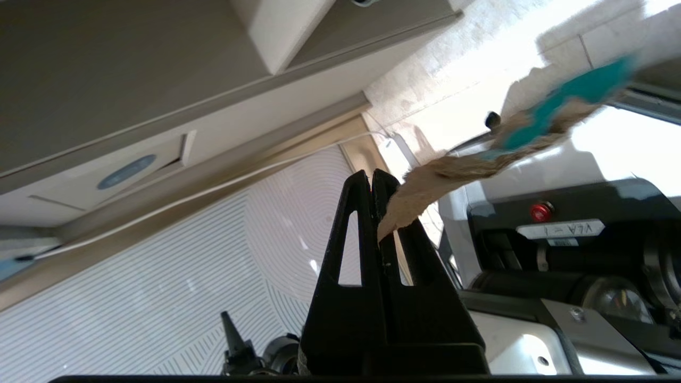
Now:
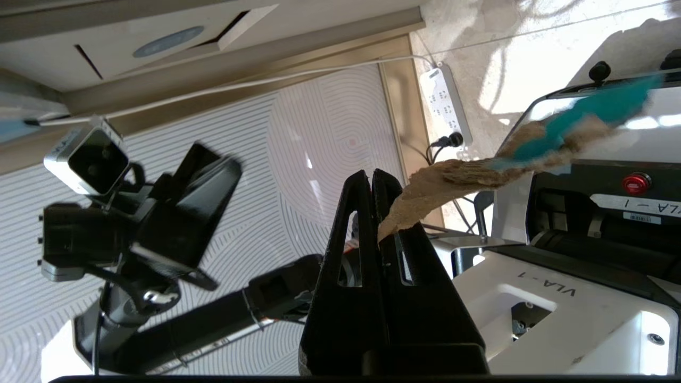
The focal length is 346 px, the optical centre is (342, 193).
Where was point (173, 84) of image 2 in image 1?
[150, 201]
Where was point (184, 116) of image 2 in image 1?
[165, 226]
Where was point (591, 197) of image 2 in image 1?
[518, 230]
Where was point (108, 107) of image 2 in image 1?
[93, 232]
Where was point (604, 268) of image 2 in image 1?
[509, 299]
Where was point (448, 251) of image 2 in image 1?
hidden
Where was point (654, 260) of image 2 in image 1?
[563, 283]
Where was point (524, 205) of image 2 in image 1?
[473, 249]
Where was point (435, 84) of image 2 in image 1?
[392, 152]
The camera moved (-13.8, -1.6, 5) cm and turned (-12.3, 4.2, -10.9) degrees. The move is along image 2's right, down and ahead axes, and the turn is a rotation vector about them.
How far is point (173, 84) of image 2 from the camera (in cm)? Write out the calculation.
In image 1: (150, 201)
Lens distortion: small
Corrected for the turn = (150, 201) rotated by (12.3, -4.2, 10.9) degrees = (118, 83)
Parallax in x = 118 − 173 = -55 px
Pixels from centre = 118 − 342 = -224 px
Depth = (focal length × move right − pixels from centre × move ahead) / parallax = (346 × (-13.8) − (-224) × 5) / (-55) = (-4774.8 − (-1120)) / (-55) = -3654.8 / (-55) = 66.5 cm
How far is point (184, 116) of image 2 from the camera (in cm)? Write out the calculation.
In image 1: (165, 226)
Lens distortion: small
Corrected for the turn = (165, 226) rotated by (12.3, -4.2, 10.9) degrees = (133, 113)
Parallax in x = 133 − 184 = -51 px
Pixels from centre = 133 − 342 = -209 px
Depth = (focal length × move right − pixels from centre × move ahead) / parallax = (346 × (-13.8) − (-209) × 5) / (-51) = (-4774.8 − (-1045)) / (-51) = -3729.8 / (-51) = 73.1 cm
